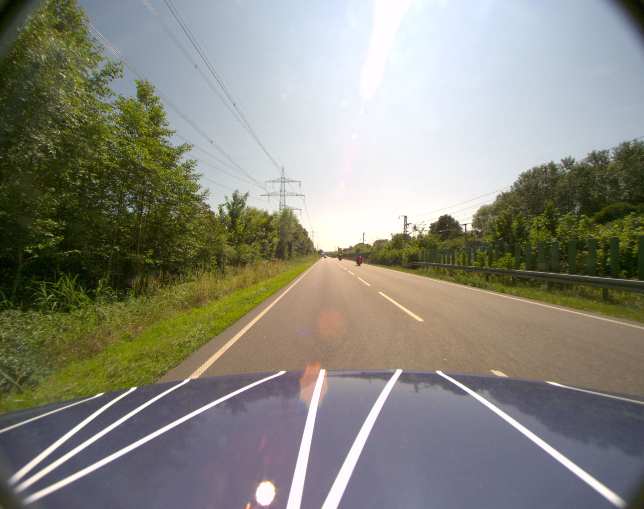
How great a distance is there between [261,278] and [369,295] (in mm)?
8293

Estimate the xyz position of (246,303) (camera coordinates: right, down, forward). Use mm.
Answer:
(-2624, 1578, 7720)

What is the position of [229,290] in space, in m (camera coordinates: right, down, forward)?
(-4.05, 1.46, 9.78)

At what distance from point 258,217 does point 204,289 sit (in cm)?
1987

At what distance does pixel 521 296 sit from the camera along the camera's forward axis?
8.11 m

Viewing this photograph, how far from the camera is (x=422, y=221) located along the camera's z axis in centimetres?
4706

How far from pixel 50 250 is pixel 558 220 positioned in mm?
20216

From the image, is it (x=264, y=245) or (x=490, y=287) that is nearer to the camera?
(x=490, y=287)

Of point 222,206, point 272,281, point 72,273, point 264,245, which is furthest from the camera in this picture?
point 264,245

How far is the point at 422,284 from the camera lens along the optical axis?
38.6 feet

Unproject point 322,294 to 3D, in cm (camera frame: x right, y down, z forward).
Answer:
(-2, 158, 956)

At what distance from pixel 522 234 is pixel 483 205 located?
64.8 m

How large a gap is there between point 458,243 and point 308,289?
60949 mm

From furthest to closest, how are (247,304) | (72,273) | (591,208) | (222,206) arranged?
(591,208)
(222,206)
(72,273)
(247,304)

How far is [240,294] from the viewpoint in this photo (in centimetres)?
1018

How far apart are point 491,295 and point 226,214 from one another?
2109 centimetres

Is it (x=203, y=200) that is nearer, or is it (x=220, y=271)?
(x=203, y=200)

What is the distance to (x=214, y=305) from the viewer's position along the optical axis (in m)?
8.21

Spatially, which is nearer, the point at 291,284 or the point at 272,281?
the point at 291,284

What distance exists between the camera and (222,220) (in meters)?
19.7

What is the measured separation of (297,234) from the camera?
36.5 m

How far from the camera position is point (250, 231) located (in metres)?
21.7

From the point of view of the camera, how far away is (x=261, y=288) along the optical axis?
11.1 metres
